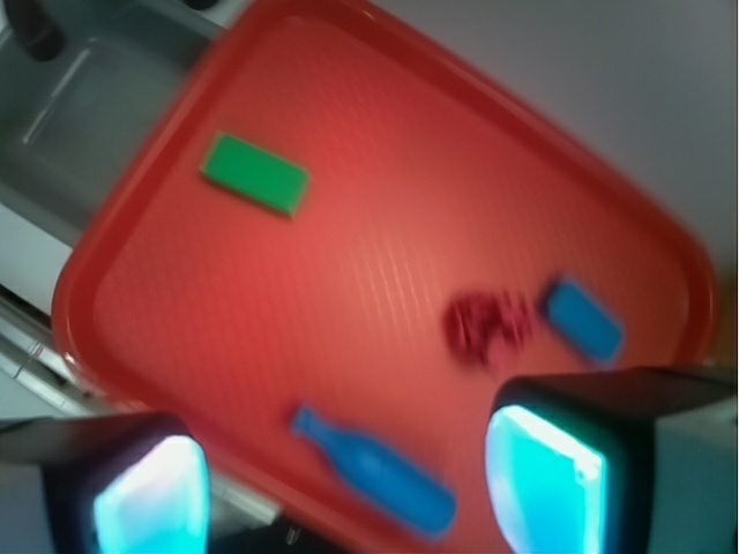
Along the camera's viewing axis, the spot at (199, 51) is 24.5 cm out.
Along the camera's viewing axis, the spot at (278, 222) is 24.0 cm out.
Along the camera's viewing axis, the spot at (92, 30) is 24.2 cm out.
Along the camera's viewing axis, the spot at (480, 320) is 23.0 cm out.
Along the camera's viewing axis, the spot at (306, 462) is 23.4 cm out.
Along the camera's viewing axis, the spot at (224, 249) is 23.6 cm out.
